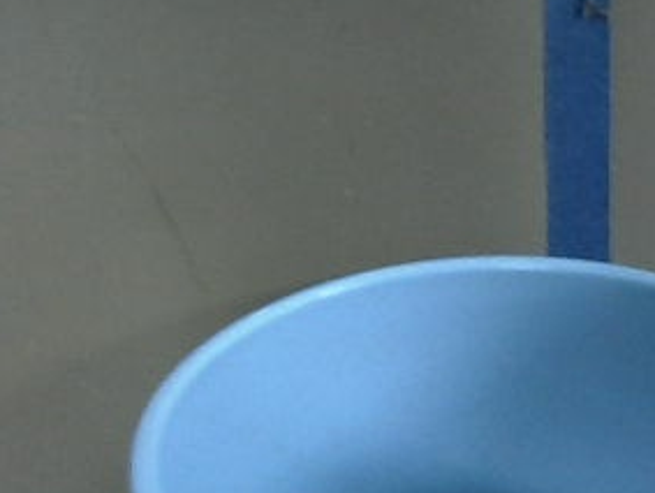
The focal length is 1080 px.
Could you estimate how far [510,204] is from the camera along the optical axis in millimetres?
165

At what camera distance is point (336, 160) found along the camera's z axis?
0.16m

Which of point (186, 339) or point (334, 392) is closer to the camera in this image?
point (334, 392)

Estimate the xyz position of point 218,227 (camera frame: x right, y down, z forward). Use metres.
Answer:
(-0.016, -0.003, 0.164)

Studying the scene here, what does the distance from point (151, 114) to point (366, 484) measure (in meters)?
0.06

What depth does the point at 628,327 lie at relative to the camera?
0.493ft

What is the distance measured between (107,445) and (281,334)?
3.9 cm

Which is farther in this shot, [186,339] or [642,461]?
[186,339]

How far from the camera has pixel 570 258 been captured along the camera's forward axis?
0.549 ft

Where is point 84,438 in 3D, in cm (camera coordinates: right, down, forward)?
(-3.7, 3.0, 17.0)

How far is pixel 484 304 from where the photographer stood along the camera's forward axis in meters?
0.15

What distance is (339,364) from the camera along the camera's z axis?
14.7 centimetres

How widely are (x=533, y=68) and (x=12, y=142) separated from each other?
0.08m

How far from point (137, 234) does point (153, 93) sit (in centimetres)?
2.1

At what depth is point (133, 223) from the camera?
6.42 inches

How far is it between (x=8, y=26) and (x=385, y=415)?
0.08m

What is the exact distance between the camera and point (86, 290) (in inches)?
6.49

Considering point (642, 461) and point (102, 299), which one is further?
point (102, 299)

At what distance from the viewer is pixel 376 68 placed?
6.29 inches

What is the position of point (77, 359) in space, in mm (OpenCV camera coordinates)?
(-38, 17, 167)
